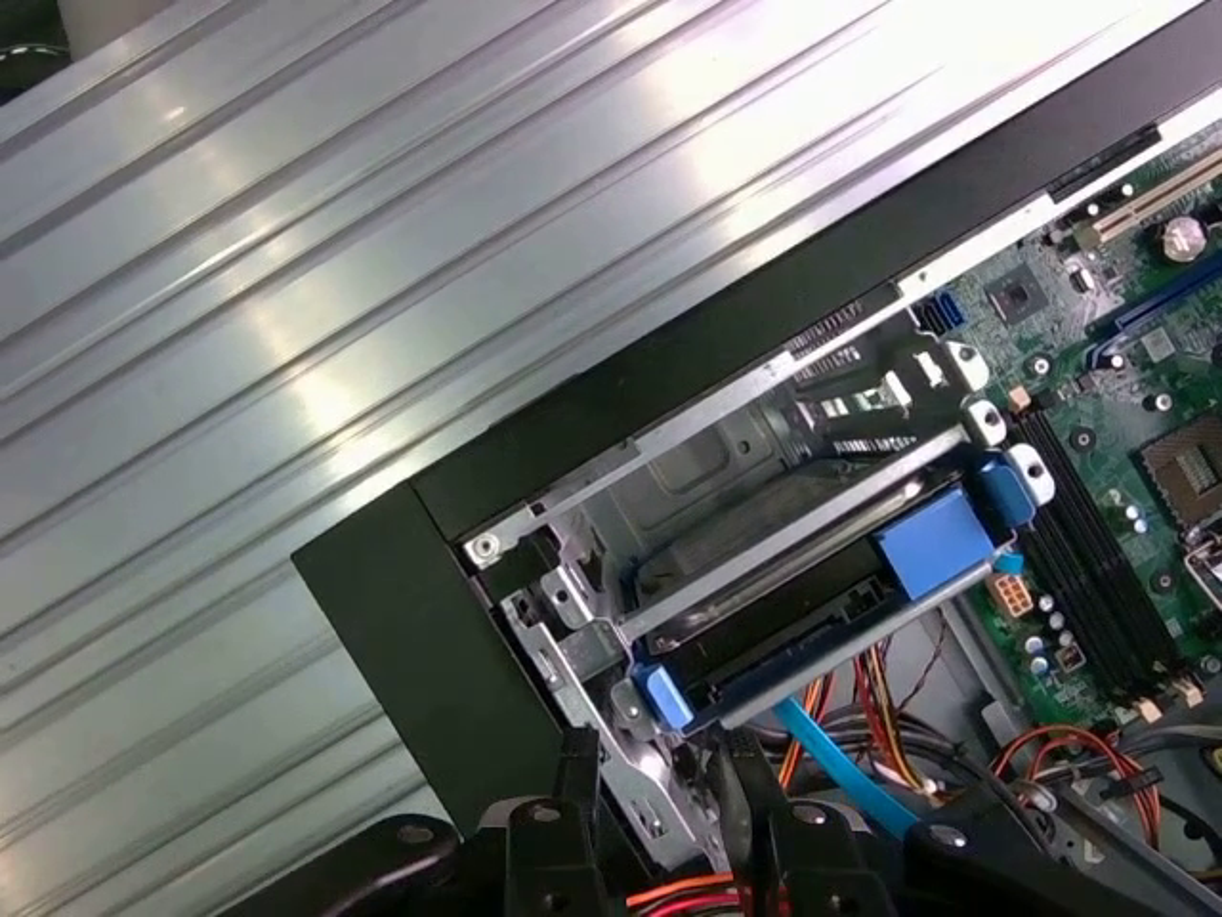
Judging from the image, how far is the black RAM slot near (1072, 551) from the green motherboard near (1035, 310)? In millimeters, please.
109mm
